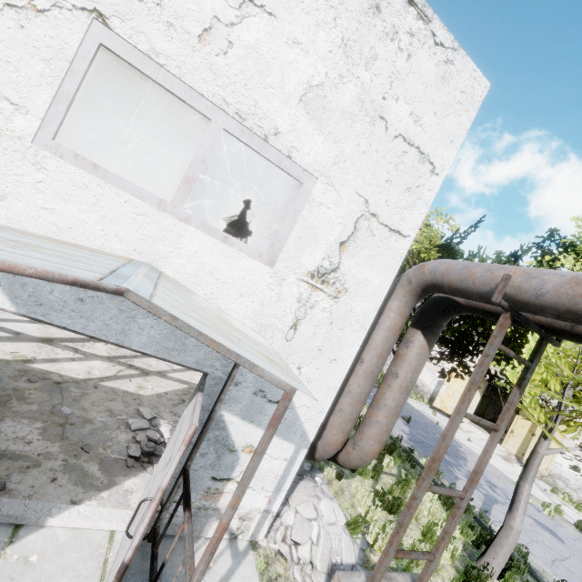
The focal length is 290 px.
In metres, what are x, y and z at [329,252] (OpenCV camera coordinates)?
(0.54, -0.54, 4.07)

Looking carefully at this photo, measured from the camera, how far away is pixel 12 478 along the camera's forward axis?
11.8ft

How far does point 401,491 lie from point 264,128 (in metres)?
9.45

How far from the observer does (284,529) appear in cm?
479

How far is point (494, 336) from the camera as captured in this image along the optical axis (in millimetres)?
3822

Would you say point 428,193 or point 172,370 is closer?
point 428,193

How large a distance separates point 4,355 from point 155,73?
19.9ft

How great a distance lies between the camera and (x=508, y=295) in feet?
12.2

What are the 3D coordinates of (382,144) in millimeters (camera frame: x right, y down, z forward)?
(1276, -2050, 4062)

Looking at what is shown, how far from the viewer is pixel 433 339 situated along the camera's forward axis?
5.71 meters

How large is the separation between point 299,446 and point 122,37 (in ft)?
17.9

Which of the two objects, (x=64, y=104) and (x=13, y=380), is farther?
(x=13, y=380)

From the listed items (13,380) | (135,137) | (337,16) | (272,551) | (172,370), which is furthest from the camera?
(135,137)

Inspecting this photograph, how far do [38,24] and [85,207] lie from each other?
159cm

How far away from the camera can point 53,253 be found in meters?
2.14

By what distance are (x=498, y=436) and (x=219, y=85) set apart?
589 centimetres

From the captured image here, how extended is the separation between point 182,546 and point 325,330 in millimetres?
3483

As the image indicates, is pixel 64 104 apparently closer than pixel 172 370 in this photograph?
Yes

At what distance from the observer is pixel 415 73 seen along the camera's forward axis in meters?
4.04

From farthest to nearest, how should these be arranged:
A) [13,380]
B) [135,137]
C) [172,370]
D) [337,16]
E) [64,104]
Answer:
[135,137], [172,370], [13,380], [337,16], [64,104]

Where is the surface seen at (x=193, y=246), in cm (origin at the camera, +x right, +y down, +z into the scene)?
(-115, -52, 342)

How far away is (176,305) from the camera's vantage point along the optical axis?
88.9 inches

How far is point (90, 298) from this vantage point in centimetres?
314
